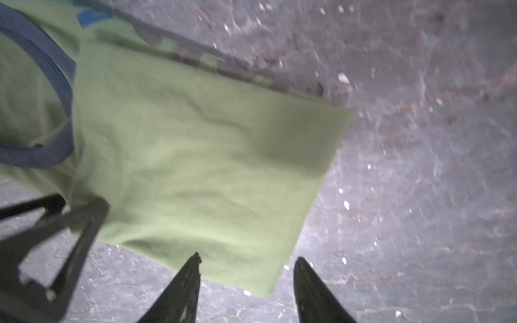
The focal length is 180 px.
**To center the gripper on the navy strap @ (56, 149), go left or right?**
I'm going with left.

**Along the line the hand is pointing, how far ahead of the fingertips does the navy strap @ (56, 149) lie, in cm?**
9.6 centimeters from the fingertips.

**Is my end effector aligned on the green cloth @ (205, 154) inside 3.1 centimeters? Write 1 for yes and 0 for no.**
0

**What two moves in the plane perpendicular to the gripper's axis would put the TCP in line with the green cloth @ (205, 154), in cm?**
Go 3.7 centimeters to the left and 2.7 centimeters up.

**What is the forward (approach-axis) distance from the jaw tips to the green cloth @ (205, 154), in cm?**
7.1 centimeters more.

